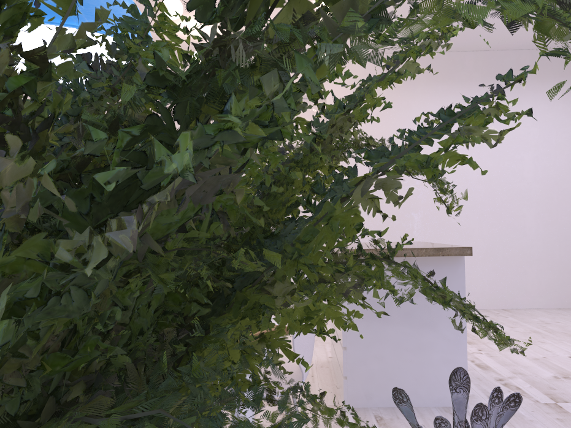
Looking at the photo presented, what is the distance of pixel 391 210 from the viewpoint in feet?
20.3

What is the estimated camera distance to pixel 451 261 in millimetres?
2884

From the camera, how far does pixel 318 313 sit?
24 centimetres

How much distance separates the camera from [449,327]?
2876 mm

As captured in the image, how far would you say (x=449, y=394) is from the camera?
287cm

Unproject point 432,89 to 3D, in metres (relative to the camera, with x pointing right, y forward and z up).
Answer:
(1.67, 6.21, 1.41)

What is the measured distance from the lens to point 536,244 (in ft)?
20.2

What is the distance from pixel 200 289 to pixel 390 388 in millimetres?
2879

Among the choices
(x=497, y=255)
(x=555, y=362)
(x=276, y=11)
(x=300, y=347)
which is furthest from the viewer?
(x=497, y=255)

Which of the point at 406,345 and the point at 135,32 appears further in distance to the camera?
the point at 406,345

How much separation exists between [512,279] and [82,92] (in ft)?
21.4

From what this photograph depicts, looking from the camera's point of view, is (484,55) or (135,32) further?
(484,55)

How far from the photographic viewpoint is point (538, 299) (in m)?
6.12

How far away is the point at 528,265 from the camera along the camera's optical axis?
6.14m

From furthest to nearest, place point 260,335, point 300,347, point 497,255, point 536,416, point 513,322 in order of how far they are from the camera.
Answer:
point 497,255
point 513,322
point 536,416
point 300,347
point 260,335

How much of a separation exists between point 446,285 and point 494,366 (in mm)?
1150

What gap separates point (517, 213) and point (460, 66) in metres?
1.78

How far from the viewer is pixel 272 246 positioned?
21 cm

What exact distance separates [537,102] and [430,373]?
4445mm

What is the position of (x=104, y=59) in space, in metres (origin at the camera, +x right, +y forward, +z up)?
(-0.57, 1.70, 0.48)

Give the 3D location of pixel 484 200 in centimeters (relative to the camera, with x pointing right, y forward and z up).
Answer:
(225, 617, 16)

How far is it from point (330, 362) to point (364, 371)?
0.99m

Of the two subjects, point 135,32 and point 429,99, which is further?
point 429,99
